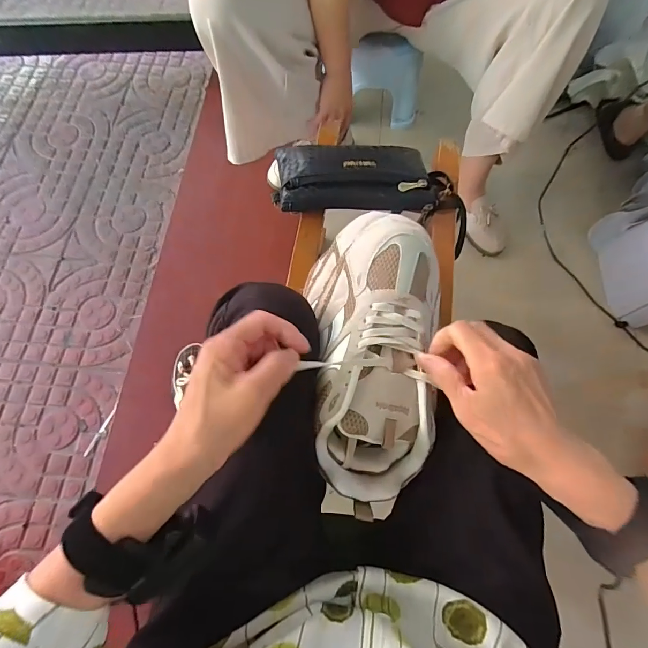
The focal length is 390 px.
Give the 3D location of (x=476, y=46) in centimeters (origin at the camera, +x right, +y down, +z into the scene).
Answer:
(28.3, -51.4, 72.3)

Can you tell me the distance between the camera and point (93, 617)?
23.7cm

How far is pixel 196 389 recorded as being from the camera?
10.23 inches

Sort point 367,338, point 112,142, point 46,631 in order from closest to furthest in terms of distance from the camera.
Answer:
point 46,631
point 367,338
point 112,142

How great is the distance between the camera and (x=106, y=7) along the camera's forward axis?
119.8 cm

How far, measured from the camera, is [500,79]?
0.694 m

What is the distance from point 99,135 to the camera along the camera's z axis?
40.19 inches

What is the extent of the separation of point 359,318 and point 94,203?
0.886 meters

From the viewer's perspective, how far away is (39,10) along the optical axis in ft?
3.822

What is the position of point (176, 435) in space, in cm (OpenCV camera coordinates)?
(-9.5, 7.2, 25.2)

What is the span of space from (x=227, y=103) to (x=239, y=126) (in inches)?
1.93

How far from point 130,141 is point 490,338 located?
3.509 feet

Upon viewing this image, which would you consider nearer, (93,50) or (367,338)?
(367,338)

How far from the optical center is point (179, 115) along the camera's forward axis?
1.057 m

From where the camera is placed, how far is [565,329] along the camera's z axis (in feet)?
2.954

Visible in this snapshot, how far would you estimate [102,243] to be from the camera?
0.916 metres

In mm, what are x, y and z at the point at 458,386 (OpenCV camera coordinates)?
(106, 49, 307)

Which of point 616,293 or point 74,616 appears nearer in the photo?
point 74,616

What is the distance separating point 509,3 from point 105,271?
934 mm

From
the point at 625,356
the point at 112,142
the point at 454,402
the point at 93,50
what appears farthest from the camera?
the point at 93,50

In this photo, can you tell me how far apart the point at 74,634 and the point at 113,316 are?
72.6 cm

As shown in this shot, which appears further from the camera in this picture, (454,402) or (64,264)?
(64,264)

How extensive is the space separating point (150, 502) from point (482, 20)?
0.875 meters
